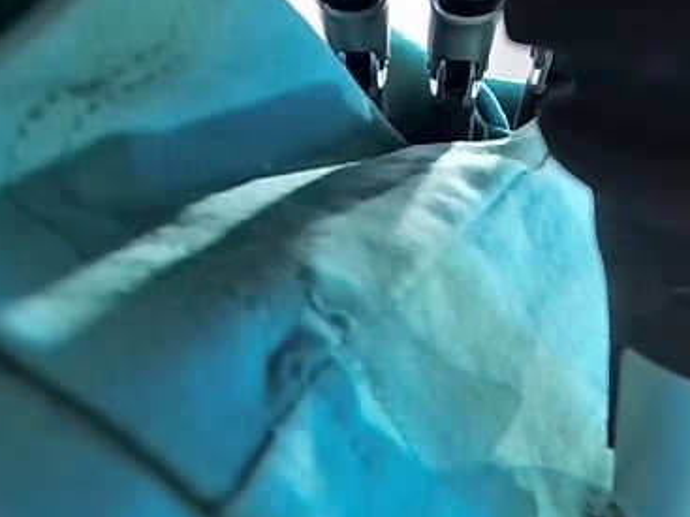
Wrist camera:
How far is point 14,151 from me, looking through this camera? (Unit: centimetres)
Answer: 7
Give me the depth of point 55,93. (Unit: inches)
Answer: 3
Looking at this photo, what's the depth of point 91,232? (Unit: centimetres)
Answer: 7
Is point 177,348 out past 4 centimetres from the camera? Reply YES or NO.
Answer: YES
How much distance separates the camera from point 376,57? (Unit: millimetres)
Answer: 128
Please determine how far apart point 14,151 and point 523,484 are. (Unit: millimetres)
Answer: 73
